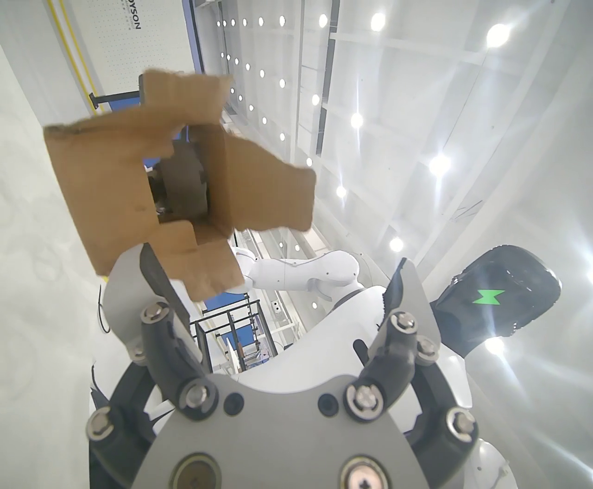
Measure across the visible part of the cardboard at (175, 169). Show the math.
Physical size ≈ 11.1 cm
Edge pixels: (140, 105), (239, 284)
Apparent size = √((239 − 140)² + (284 − 105)²) = 205 px
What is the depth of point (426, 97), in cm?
335.8
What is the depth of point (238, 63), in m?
6.480
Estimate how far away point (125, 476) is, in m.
0.049
